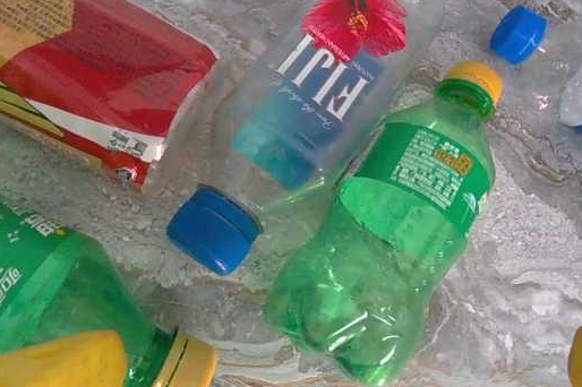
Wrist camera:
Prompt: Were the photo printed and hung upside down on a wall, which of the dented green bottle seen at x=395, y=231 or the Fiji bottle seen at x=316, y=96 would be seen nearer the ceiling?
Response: the dented green bottle

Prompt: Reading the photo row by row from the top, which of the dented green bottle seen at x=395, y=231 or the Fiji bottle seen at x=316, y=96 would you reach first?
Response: the Fiji bottle

